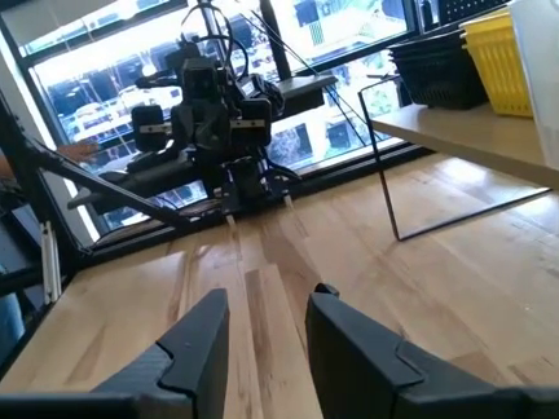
Question: After a 9.3 cm push forward along its pointing axis, is the end effector still shy of the yellow basket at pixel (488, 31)?
Answer: Yes.

Question: lateral delta fingertips to the yellow basket
Answer: Right: 16.5 cm.

